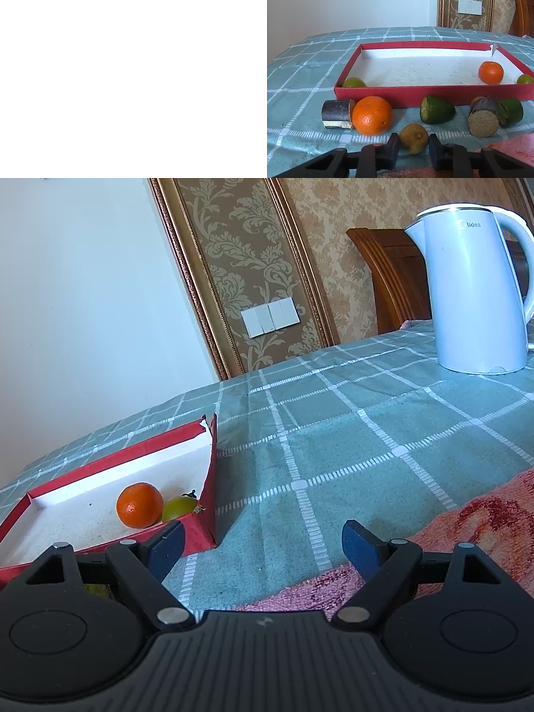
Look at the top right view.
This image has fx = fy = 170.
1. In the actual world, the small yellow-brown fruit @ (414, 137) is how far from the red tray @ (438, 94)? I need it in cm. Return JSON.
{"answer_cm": 7.8}
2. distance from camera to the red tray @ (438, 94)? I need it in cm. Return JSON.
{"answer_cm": 20.0}
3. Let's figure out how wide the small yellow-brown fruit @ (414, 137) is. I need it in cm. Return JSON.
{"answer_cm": 2.5}
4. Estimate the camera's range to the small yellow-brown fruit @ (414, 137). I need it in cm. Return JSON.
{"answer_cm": 13.7}
